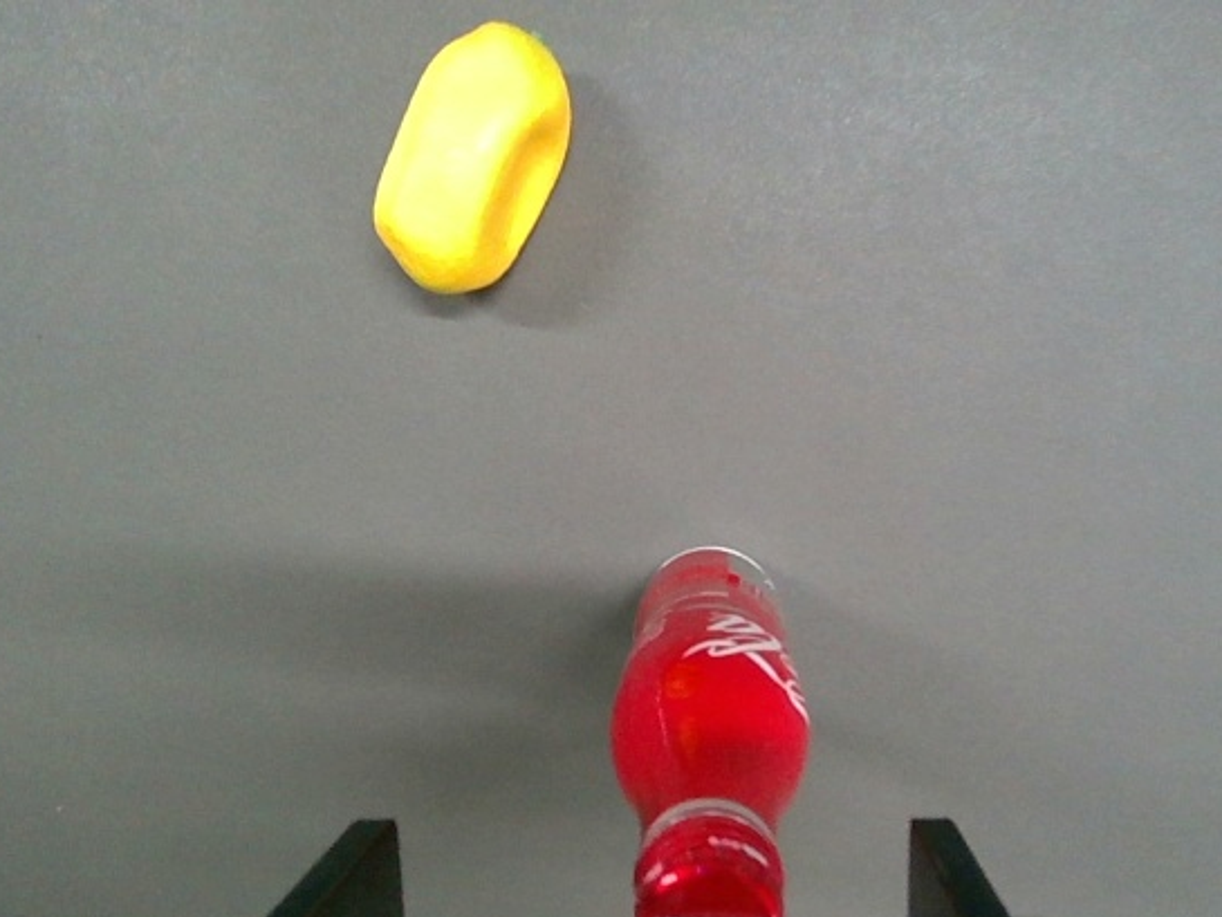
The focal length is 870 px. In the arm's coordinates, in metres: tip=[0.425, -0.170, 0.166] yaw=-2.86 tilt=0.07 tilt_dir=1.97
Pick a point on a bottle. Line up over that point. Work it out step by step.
Bottle: pixel (709, 727)
Going straight down, the gripper lands at: (653, 752)
Error right in the picture ≈ 0.012 m
Error up in the picture ≈ 0.003 m
Picture right, in the arm's axes = (cos(yaw), sin(yaw)) = (cos(-2.86), sin(-2.86)) = (-0.961, -0.278)
Picture up, in the arm's axes = (-sin(yaw), cos(yaw)) = (0.278, -0.961)
Move = error right · picture right + error up · picture up = 0.012 · (-0.961, -0.278) + 0.003 · (0.278, -0.961) = (-0.011, -0.006) m
Target = tip + move = (0.425, -0.170) + (-0.011, -0.006) = (0.414, -0.176) m
Length of the move = √((-0.011)² + (-0.006)²) = 0.013 m
Already lined up (within 0.02 m)? 0.013 < 0.02, so yes
